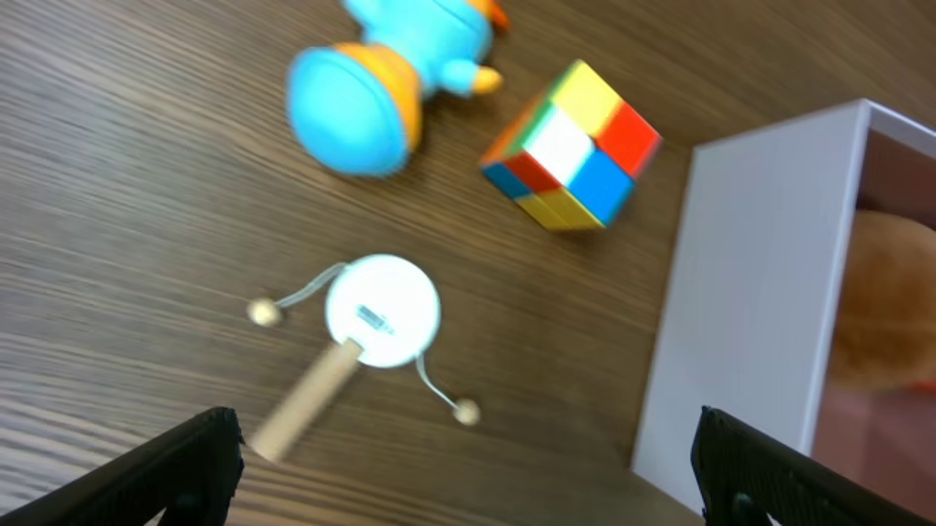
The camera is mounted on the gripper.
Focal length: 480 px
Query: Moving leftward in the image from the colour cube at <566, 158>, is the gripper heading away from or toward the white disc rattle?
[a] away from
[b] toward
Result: b
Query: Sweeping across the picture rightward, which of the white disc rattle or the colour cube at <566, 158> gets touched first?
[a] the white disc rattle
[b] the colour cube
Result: a
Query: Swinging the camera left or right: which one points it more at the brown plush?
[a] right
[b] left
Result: a
